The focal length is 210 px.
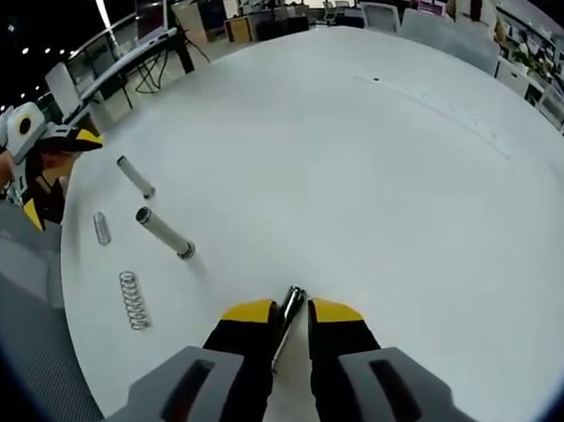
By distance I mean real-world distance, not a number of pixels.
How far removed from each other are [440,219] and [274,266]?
0.454ft

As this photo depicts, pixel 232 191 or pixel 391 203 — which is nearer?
pixel 391 203

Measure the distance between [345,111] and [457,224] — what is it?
180mm

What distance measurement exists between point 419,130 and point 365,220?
0.15m

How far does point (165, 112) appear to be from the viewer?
1.092 ft

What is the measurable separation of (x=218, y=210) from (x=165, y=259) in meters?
0.06

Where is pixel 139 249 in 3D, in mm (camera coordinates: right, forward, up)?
(-138, 168, -37)

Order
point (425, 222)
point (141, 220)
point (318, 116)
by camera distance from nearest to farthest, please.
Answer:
1. point (141, 220)
2. point (425, 222)
3. point (318, 116)

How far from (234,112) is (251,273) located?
0.737 feet

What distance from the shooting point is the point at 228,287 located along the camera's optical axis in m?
0.14

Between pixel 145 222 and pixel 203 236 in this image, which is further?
pixel 203 236

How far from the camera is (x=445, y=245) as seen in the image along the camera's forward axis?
125 millimetres

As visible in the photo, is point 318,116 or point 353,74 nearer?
point 318,116

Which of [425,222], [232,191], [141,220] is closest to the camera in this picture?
[141,220]

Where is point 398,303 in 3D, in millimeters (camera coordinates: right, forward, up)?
(75, 113, -60)

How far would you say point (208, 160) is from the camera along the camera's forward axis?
0.714ft

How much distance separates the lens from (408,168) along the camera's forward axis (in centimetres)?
17.0

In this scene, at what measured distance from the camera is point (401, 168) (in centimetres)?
17.2

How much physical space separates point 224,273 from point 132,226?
129mm

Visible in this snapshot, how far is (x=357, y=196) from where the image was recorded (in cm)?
16.3

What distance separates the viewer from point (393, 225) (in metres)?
0.14

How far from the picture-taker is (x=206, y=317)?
0.419 feet

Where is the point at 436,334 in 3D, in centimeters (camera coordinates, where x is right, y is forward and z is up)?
(10.2, 9.3, -8.3)
